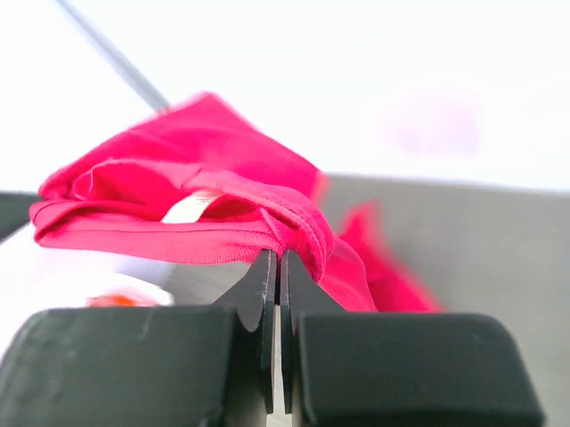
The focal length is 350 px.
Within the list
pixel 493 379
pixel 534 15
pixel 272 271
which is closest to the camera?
pixel 493 379

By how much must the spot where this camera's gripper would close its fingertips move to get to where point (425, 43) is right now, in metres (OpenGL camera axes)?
(0.176, 0.231, -0.282)

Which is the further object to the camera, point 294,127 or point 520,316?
point 294,127

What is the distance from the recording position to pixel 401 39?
44.1 cm

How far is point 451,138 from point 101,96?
0.693m

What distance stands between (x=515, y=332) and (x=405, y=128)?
33.7cm

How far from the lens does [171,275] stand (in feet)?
2.659

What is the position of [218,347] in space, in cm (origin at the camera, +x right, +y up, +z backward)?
(-0.7, -1.4, -3.6)

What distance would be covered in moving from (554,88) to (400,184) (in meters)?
0.276

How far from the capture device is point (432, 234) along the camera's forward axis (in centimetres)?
57.0

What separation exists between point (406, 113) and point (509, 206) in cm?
21.6

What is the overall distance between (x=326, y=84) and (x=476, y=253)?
351 millimetres

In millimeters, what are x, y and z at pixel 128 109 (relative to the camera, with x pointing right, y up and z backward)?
(-359, 235, -788)

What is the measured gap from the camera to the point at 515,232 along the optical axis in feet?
1.678

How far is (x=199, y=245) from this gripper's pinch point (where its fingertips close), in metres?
0.038

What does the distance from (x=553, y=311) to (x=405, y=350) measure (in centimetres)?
53.7

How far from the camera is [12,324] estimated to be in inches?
25.95

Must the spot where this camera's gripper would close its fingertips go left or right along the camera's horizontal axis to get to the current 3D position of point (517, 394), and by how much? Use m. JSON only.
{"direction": "right", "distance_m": 0.023}

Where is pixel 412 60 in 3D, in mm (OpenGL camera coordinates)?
(168, 204, -460)

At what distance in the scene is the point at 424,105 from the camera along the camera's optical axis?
1.698ft

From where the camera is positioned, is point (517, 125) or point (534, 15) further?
point (517, 125)

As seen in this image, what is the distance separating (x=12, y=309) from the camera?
2.157 feet

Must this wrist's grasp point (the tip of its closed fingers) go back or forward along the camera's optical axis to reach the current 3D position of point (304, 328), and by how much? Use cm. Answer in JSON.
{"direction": "back", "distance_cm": 11.4}

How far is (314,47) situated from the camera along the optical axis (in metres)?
0.507

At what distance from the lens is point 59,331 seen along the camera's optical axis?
0.109 feet

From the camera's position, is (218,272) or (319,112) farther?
(218,272)

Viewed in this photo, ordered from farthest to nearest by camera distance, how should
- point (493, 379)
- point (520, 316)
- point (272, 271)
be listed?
point (520, 316)
point (272, 271)
point (493, 379)
